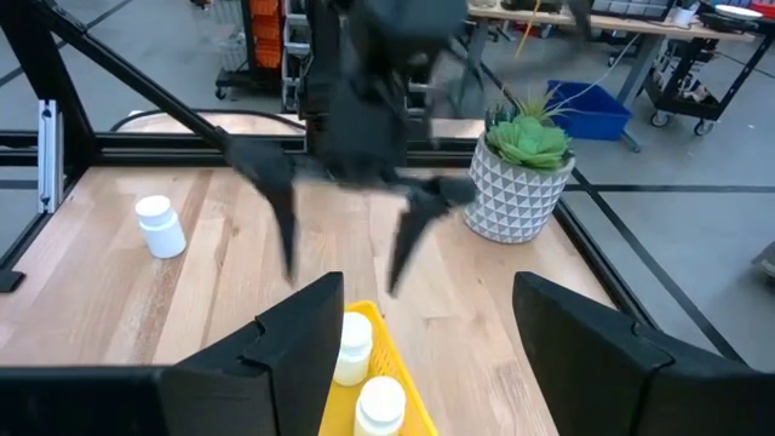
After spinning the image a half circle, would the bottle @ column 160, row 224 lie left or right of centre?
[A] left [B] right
B
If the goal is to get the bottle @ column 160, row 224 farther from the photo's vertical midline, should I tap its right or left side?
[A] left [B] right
B
